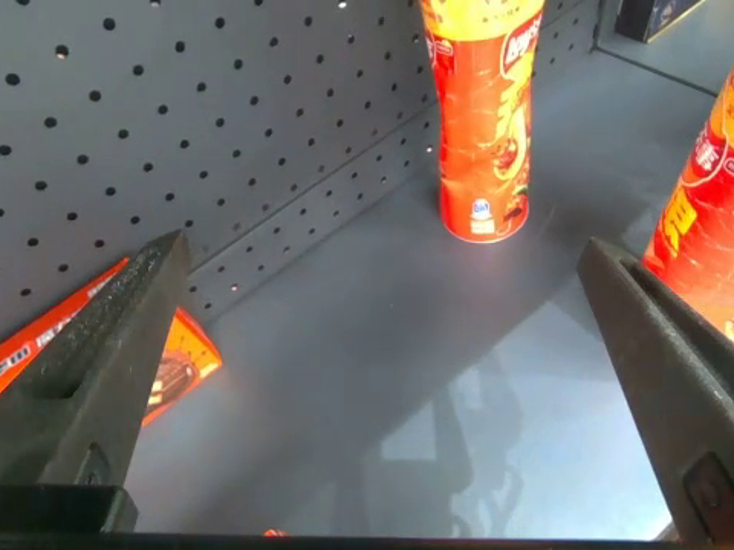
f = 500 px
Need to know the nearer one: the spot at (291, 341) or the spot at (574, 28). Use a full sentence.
Comparing how far the spot at (291, 341) and the spot at (574, 28) are from the camera, the nearer is the spot at (291, 341).
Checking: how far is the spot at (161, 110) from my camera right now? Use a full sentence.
In camera coordinates, the spot at (161, 110) has a depth of 10.4 inches.
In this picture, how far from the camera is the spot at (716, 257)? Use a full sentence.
From the viewpoint of this photo, the spot at (716, 257) is 8.4 inches away.
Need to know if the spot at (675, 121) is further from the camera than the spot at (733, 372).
Yes.
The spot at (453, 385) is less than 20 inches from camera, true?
Yes.
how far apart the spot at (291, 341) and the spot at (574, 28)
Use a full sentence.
The spot at (291, 341) and the spot at (574, 28) sit about 14.6 inches from each other.
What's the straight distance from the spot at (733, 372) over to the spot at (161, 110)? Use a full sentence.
A straight line from the spot at (733, 372) to the spot at (161, 110) would be 10.6 inches long.
